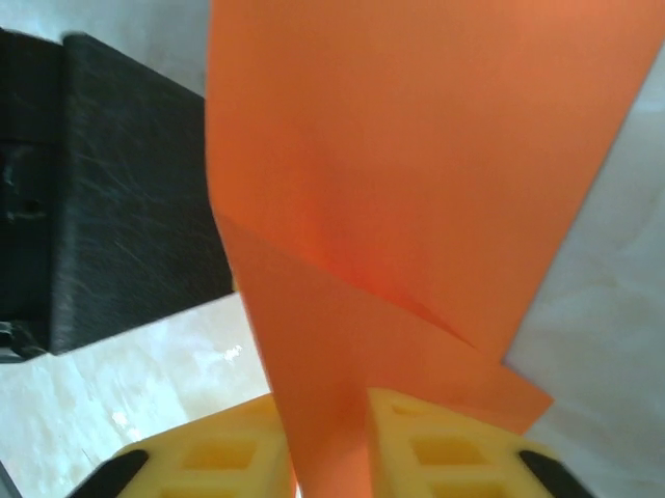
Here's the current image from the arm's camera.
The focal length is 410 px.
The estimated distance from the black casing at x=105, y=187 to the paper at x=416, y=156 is 6.4 centimetres.
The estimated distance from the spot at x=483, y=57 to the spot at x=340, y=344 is 6.7 centimetres.
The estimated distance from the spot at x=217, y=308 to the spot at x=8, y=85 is 9.5 centimetres.
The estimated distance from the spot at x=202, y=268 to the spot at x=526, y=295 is 7.0 centimetres.
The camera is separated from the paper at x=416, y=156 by 9.4 centimetres.
